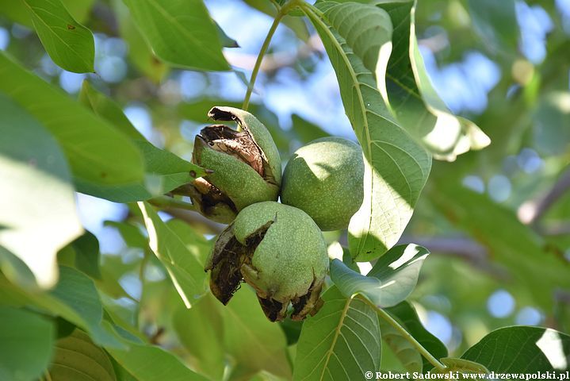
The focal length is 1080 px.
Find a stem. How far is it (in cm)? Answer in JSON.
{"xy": [262, 55], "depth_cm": 56.5}
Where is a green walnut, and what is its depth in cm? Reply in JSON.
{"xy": [272, 260], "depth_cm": 47.7}
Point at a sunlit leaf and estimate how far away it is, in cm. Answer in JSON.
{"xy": [175, 257], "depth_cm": 53.7}
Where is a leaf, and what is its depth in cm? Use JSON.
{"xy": [152, 155], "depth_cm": 50.4}
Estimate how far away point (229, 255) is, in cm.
50.2
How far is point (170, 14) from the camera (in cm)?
57.6
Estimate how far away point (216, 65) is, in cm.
58.2
